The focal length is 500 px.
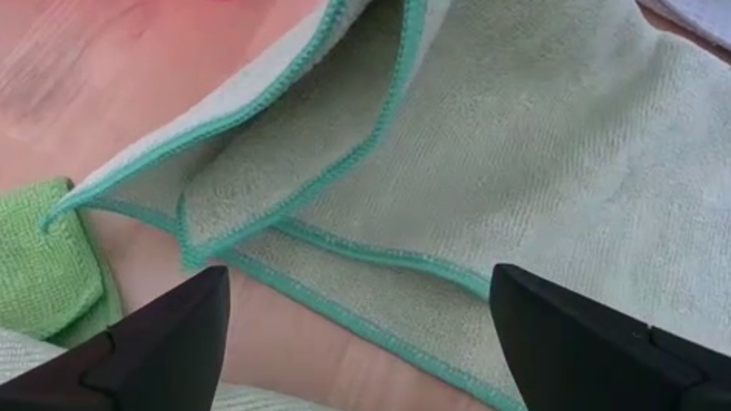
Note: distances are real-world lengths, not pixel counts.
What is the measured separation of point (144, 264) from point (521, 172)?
6.57 inches

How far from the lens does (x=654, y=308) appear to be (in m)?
0.22

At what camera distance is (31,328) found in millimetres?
156

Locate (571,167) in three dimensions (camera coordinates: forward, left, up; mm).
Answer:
(239, -94, 17)

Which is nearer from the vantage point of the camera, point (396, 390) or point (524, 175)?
point (396, 390)

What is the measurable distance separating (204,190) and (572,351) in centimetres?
13.1

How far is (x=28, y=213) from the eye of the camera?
0.559 ft

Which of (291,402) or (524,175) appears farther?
(524,175)

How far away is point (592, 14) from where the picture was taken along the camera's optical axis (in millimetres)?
233

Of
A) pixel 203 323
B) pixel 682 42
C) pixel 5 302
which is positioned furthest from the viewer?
pixel 682 42

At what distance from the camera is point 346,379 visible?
7.35 inches

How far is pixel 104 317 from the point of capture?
0.559 ft

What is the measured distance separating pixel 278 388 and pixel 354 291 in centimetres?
4.7

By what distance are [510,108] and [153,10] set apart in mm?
177

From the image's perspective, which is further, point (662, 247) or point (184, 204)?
point (662, 247)

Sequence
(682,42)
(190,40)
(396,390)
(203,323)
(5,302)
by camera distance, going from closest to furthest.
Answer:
1. (203,323)
2. (5,302)
3. (396,390)
4. (190,40)
5. (682,42)

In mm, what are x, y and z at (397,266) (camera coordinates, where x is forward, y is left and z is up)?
(205, -13, -25)

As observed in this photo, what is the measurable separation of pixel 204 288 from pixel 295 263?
0.11 m

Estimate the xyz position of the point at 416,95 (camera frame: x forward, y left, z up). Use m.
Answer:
(0.235, -0.023, 0.051)

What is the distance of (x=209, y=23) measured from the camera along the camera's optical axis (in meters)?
0.23

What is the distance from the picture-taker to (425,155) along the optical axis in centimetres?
22.7

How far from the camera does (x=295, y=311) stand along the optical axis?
0.19 meters

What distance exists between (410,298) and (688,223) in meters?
0.14
